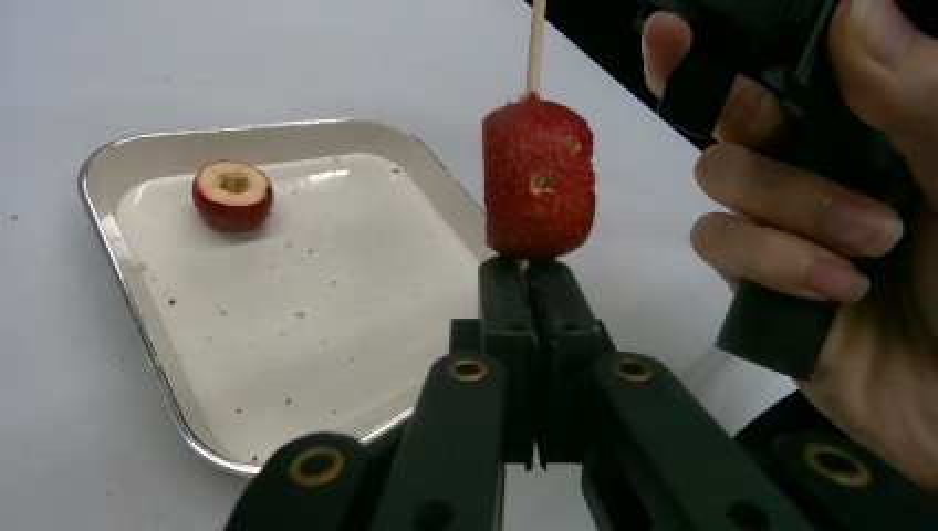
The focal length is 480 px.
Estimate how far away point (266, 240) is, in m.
0.198
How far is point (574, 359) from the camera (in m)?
0.078
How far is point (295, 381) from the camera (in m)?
0.164
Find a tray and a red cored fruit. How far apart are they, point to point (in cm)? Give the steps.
Tray: at (295, 313), depth ~ 18.1 cm
Red cored fruit: at (233, 191), depth ~ 19.5 cm
Difference across the image ~ 5.7 cm
Depth difference = 19.5 - 18.1 = 1.4 cm
Straight-line distance = sqrt(difference across the image**2 + depth difference**2) = sqrt(5.7**2 + 1.4**2) = 5.9 cm
